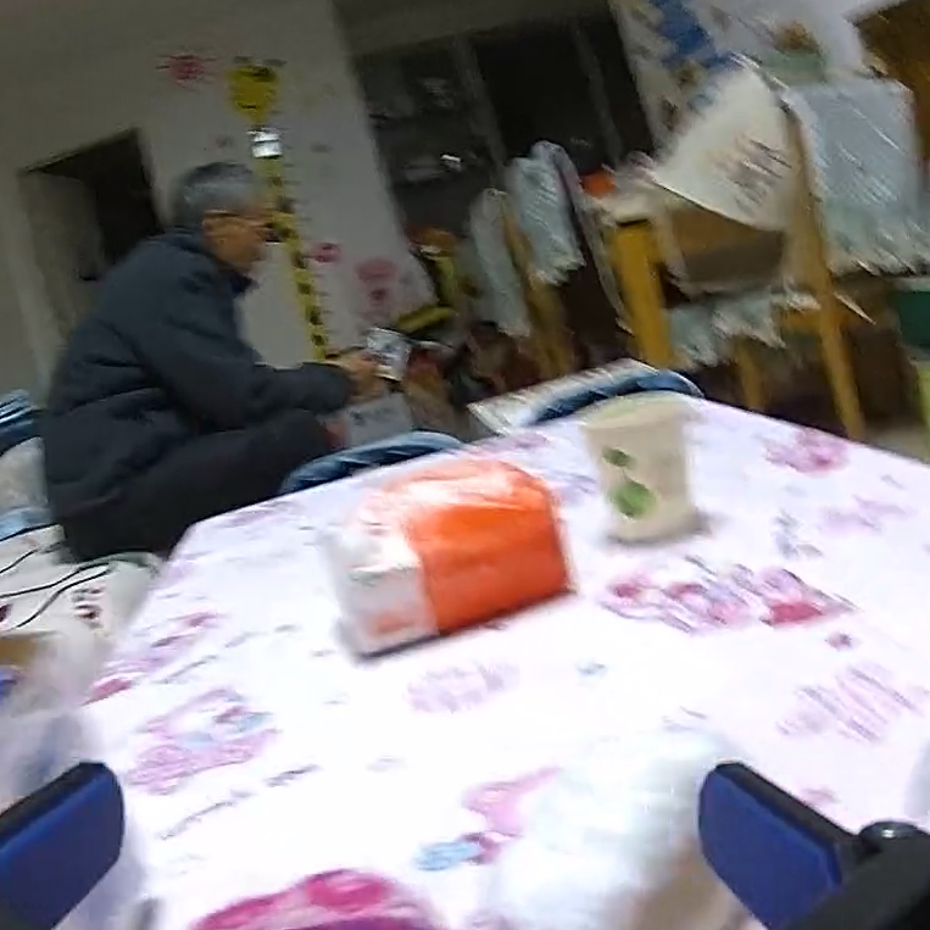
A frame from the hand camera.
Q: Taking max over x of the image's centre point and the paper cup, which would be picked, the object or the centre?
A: the object
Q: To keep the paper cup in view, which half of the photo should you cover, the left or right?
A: left
